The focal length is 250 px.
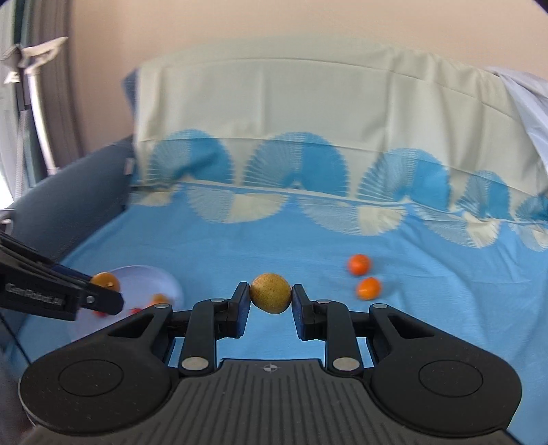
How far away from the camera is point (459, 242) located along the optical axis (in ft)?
1.501

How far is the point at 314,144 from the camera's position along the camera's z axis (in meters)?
0.589

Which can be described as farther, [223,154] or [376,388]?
[223,154]

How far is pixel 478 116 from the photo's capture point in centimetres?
46.7

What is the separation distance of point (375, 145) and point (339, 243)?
27.3 centimetres

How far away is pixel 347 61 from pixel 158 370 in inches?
25.88

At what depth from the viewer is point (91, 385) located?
0.040 m

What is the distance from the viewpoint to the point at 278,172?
2.056 feet

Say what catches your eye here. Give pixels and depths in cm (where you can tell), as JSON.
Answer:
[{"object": "plate", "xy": [160, 275], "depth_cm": 39.1}, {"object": "yellow-green round fruit", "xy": [270, 293], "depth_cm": 12.8}, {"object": "cream band", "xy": [308, 102]}]

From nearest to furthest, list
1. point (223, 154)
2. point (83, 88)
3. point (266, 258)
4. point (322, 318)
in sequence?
point (322, 318) < point (266, 258) < point (223, 154) < point (83, 88)

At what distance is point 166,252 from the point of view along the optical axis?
1.547 feet

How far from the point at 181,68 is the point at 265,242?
20.31 inches

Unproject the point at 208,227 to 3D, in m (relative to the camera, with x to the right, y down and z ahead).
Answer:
(-0.136, -0.007, 0.538)

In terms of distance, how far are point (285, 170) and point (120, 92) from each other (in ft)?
2.389

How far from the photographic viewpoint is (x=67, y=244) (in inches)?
17.01

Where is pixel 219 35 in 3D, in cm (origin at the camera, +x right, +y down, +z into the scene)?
(-15.7, -57.6, 58.4)

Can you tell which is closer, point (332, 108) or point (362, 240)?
point (362, 240)

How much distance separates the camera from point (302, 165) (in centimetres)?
61.1
